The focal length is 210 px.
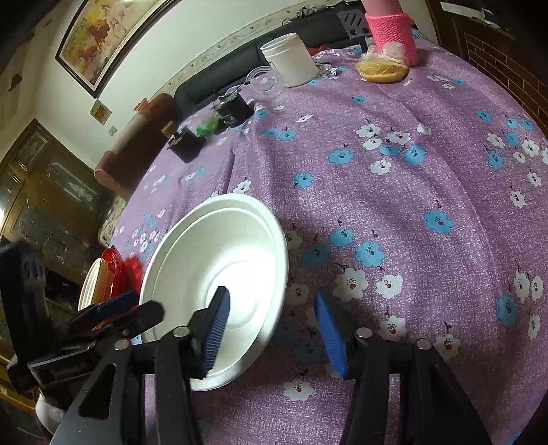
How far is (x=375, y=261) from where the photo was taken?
0.445 ft

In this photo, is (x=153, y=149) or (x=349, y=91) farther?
(x=153, y=149)

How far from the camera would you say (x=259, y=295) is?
0.157m

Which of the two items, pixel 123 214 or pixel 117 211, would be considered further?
pixel 117 211

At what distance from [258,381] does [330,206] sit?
0.156 meters

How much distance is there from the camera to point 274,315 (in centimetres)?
9.7

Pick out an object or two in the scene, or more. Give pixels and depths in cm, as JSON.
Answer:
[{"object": "bowl", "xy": [219, 260], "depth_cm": 18.9}]

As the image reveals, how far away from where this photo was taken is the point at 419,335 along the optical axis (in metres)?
0.096

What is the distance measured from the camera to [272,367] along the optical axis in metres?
0.134

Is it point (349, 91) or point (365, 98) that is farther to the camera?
point (349, 91)

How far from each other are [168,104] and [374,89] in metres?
1.865

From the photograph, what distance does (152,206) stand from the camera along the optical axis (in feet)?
1.287

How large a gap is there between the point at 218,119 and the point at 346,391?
0.471 m

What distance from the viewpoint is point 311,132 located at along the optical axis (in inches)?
9.37

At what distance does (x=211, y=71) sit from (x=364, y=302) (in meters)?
1.668

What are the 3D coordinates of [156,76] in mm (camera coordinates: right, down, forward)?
(-1032, -1442, 1265)

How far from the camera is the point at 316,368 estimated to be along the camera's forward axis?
0.391 feet

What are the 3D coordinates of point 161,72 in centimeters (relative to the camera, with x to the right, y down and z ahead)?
(-97.1, -144.5, 124.1)
